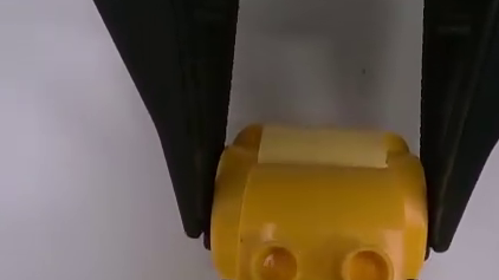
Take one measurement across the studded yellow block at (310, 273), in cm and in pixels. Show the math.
Actual size ≈ 4.2 cm
Opposite edges: (220, 273), (418, 273)
Apparent size = 418 - 220 = 198 px
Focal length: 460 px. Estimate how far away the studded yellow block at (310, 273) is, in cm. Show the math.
Distance = focal length · actual size / apparent size = 460 · 4.2 / 198 = 9.8 cm
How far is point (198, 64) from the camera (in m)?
0.102
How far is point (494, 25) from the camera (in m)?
0.083
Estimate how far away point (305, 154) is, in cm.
10.4
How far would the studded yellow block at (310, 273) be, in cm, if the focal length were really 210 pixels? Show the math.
Distance = focal length · actual size / apparent size = 210 · 4.2 / 198 = 4.5 cm
